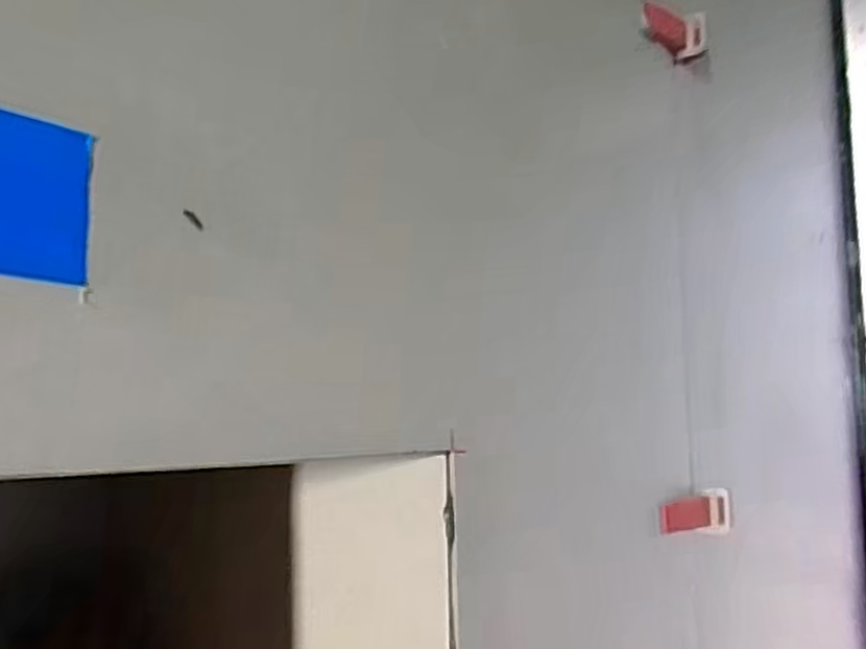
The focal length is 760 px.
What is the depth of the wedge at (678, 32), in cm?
51.1
